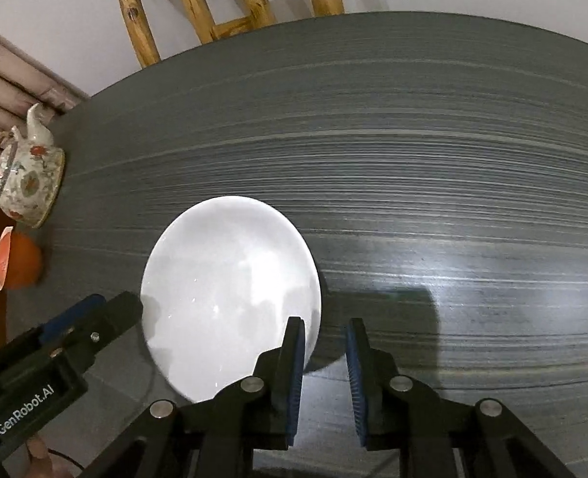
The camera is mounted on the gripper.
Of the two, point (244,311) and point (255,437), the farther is point (244,311).
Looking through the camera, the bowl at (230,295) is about 0.15m away.
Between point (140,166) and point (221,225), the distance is 0.17m.
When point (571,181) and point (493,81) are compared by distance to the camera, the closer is point (571,181).
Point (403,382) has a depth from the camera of 0.07m.
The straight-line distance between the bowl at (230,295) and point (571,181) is 0.23m.
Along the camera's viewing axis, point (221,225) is 0.15m out.
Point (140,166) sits 0.26m from the camera.
